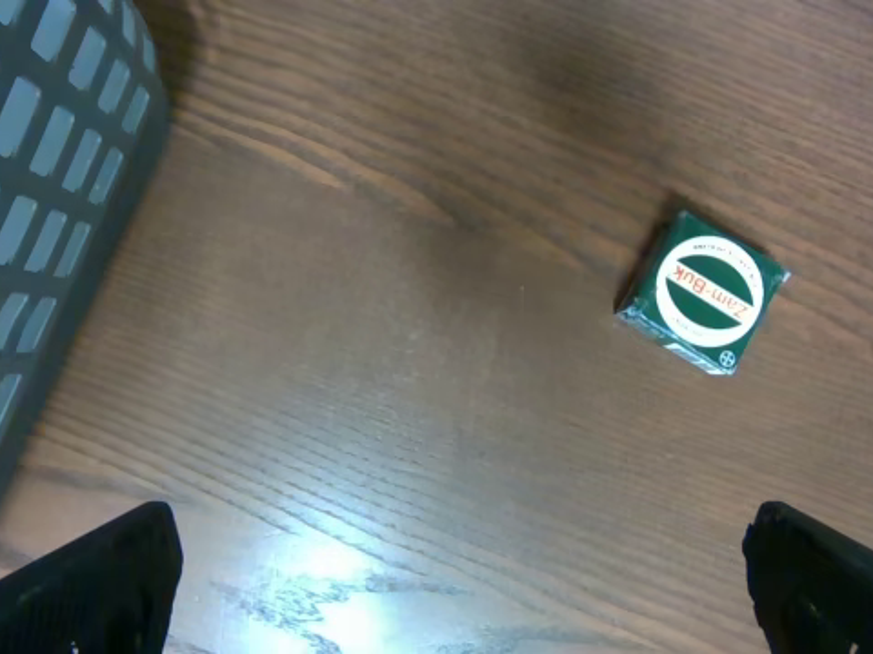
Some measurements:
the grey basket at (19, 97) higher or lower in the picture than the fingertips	higher
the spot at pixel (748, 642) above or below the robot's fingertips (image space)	below
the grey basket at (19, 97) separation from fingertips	20.5 centimetres
